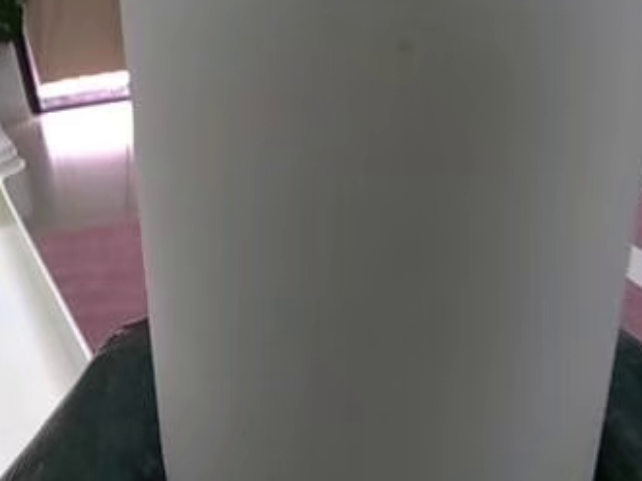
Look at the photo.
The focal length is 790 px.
How much distance separates the camera from the spot at 590,59?
5.2 cm.
What depth does the camera see the spot at 489,272 at?
5.3 cm.
If I'm looking through this camera, how far away is the spot at 619,464?
6.2 cm.
Looking at this photo, what's the depth of the spot at 489,140?
5.1 cm.
depth of the spot at 604,460
6.3 cm.
How far away from the viewer does the spot at 88,472 sit?
5.9 cm.
Between the spot at 619,464 and the spot at 489,140, how far is it?
2.9 cm.
